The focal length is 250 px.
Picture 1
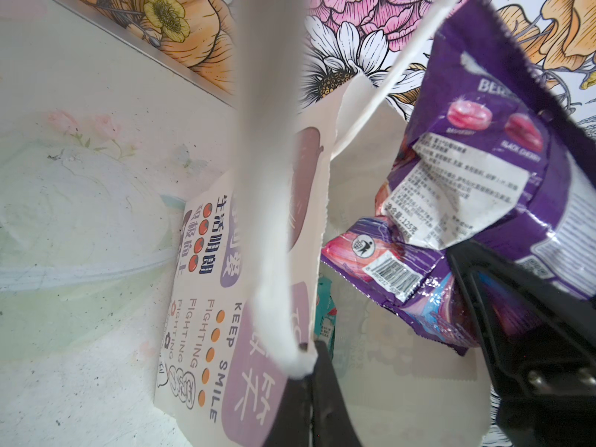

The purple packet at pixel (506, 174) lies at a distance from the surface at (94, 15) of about 19.4 inches.
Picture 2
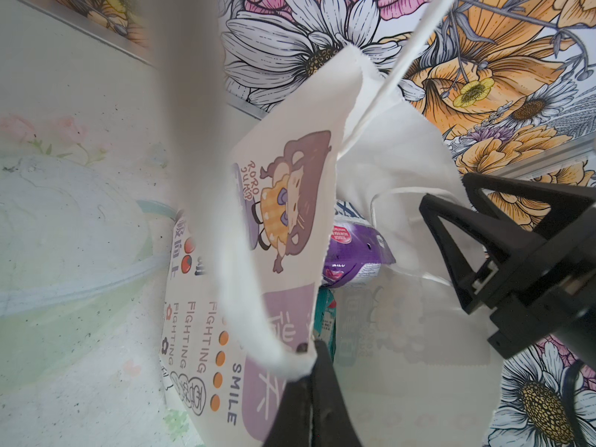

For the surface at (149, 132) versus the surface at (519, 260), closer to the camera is the surface at (519, 260).
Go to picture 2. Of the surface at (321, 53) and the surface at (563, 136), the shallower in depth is the surface at (321, 53).
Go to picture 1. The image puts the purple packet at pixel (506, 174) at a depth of 3.9 inches.
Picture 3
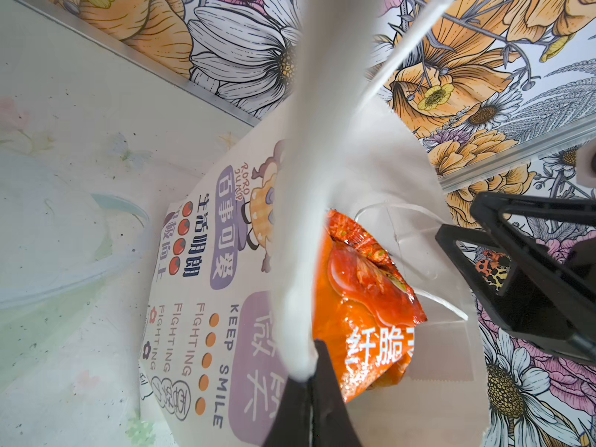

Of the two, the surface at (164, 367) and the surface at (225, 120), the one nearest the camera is the surface at (164, 367).
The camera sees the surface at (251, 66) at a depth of 15.6 inches.
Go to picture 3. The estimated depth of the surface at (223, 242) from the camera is 6.3 inches.
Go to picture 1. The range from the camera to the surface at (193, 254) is 9.6 inches.
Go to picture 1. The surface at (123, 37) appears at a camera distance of 14.1 inches.
